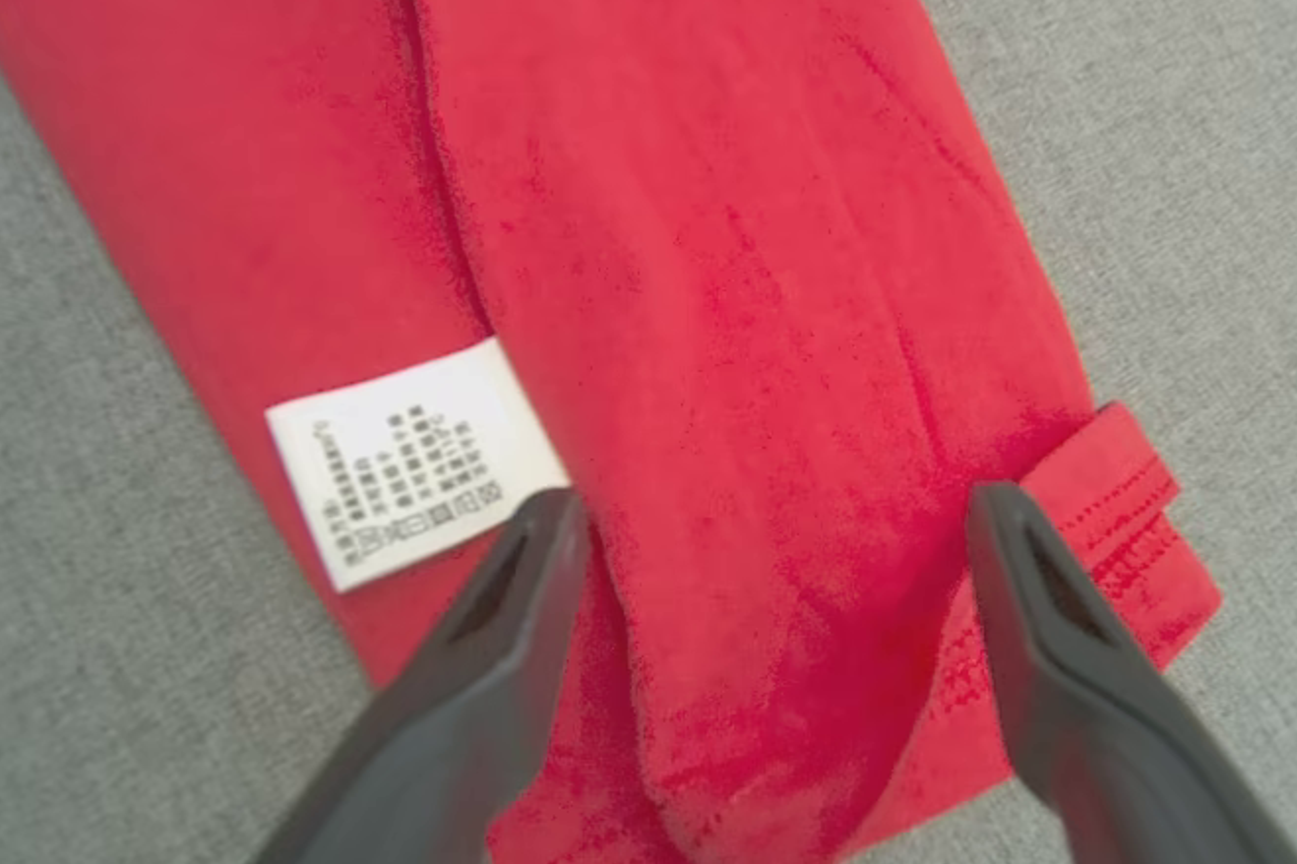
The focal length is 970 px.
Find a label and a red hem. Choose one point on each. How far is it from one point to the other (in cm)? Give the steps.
Label: at (418, 465), depth ≈ 12.6 cm
Red hem: at (963, 742), depth ≈ 13.7 cm
Gap across the image ≈ 8.4 cm
Depth gap = 13.7 - 12.6 = 1.1 cm
Total distance = √(gap across the image² + depth gap²) = √(8.4² + 1.1²) = 8.5 cm
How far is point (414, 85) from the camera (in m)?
0.146
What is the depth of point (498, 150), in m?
0.137
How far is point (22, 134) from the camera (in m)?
0.146
